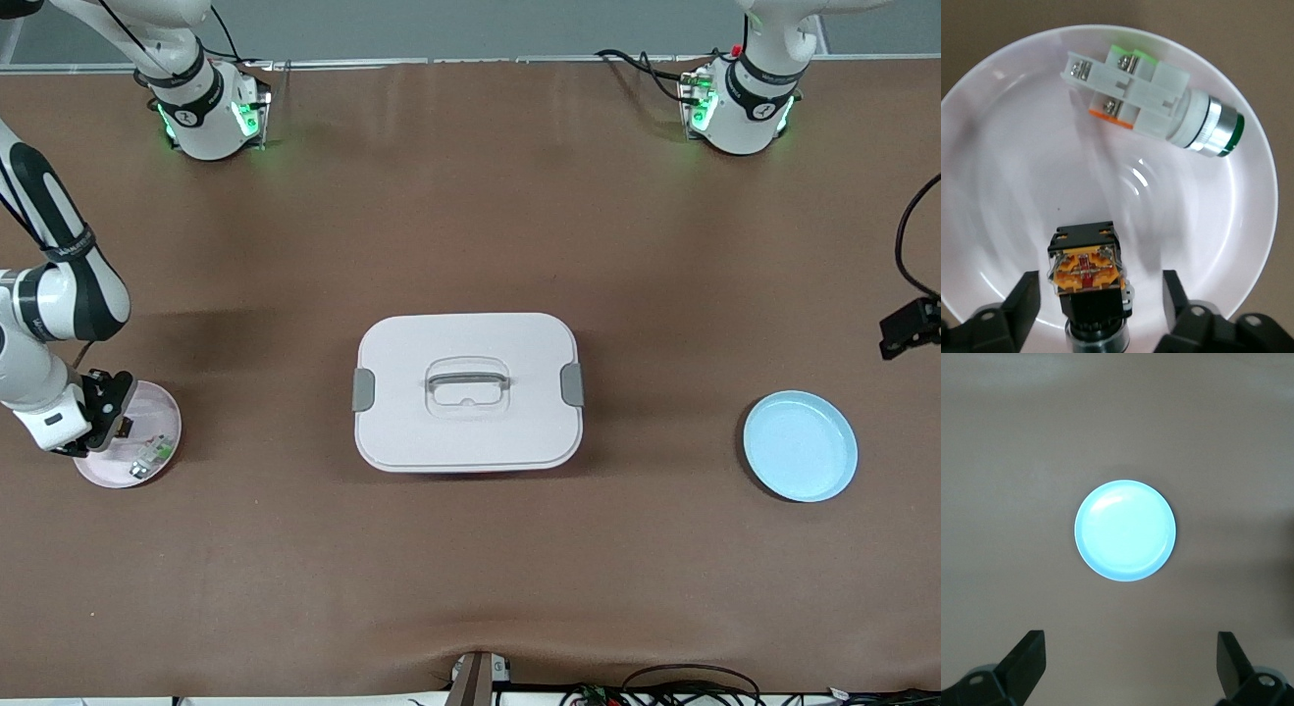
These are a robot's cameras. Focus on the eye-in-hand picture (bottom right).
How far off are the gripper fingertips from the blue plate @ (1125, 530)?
Looks like 39.2cm.

